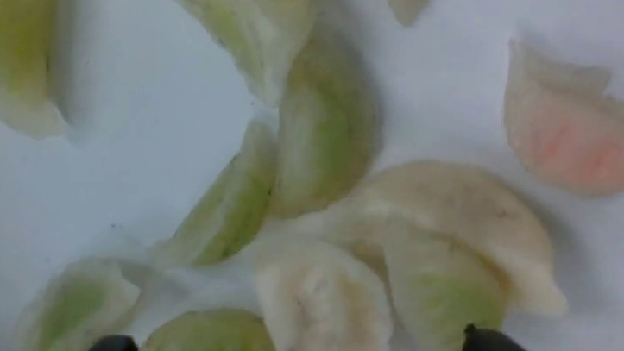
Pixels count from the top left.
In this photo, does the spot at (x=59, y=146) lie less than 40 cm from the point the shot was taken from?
yes
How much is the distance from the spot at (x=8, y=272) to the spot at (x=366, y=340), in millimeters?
Around 115 mm, point to point.
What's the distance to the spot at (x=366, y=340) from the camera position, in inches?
8.1 in or so.
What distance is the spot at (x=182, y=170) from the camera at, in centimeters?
The spot at (x=182, y=170) sits about 22.2 cm away.
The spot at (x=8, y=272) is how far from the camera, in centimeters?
About 24.0 cm from the camera.
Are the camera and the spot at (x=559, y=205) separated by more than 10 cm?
yes
